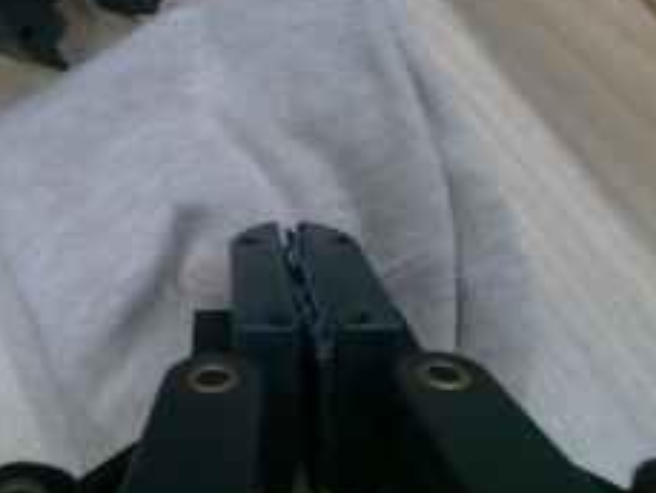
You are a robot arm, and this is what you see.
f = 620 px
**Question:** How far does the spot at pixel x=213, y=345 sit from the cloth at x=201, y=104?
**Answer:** 5.3 cm

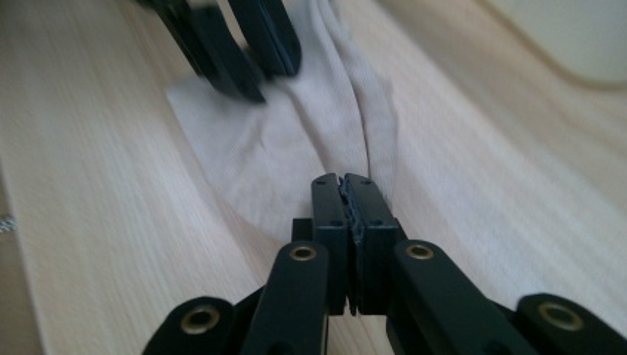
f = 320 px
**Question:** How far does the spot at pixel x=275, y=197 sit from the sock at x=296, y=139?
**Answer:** 2.4 cm

